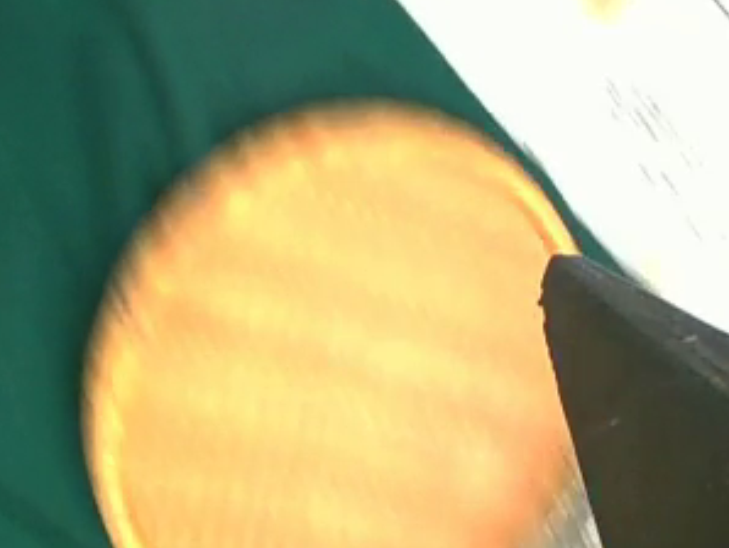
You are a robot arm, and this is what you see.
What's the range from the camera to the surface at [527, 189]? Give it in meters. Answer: The surface at [527, 189] sits about 0.326 meters away.
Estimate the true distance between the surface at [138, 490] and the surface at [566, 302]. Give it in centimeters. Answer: Around 18.0 centimeters.
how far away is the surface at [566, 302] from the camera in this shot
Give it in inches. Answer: The camera is 5.7 inches from the surface at [566, 302].
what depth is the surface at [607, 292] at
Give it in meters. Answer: 0.129 meters, roughly.
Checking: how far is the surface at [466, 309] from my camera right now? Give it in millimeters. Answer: 332 millimeters.
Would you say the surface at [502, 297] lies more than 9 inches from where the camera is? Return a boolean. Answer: True
